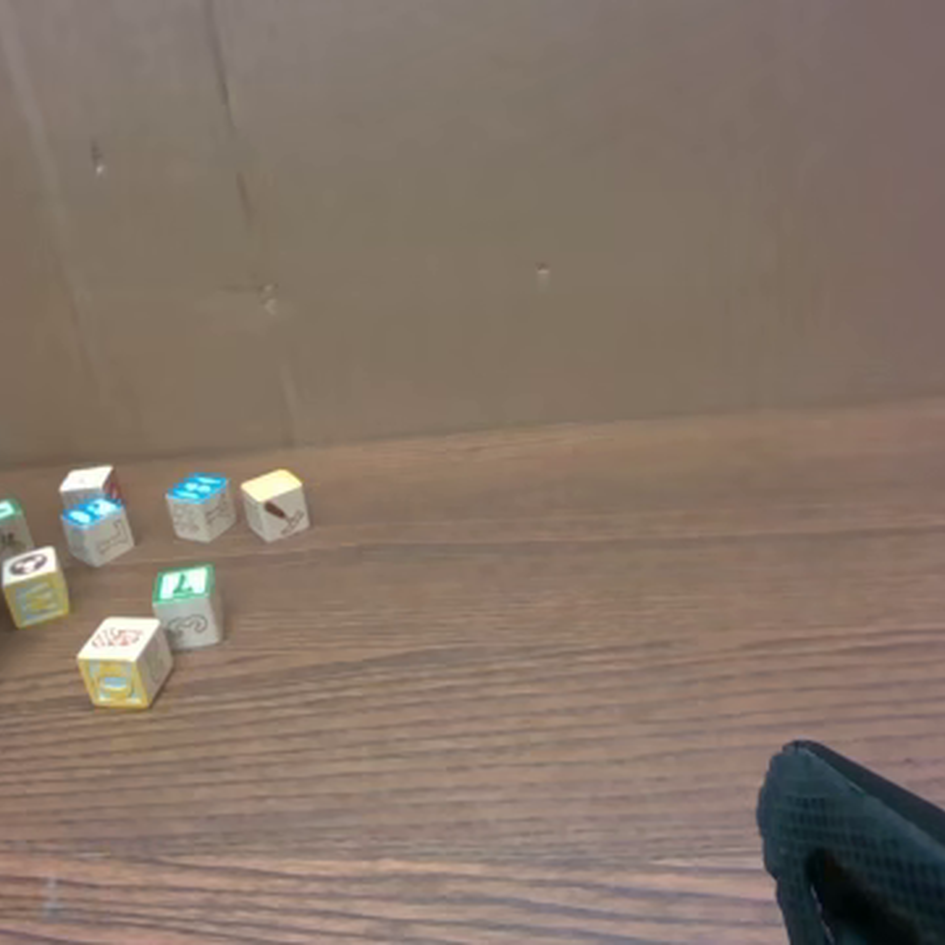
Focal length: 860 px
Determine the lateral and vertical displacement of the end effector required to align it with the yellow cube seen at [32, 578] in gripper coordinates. The gripper should go 18.1 cm to the left and 18.0 cm down.
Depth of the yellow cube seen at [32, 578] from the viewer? I'd say 47.1 cm.
